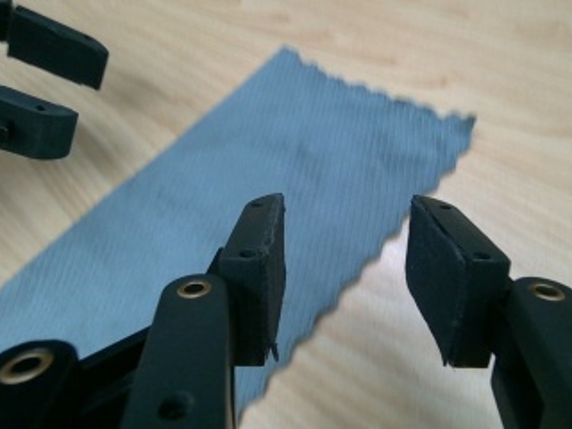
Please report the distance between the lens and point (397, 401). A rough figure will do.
13 cm

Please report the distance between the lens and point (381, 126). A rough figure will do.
19 cm

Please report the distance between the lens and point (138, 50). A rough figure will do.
27 cm

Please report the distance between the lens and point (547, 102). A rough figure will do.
18 cm

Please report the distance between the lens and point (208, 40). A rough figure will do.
26 cm

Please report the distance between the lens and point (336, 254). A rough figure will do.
16 cm

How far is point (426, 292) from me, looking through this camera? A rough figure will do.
9 cm

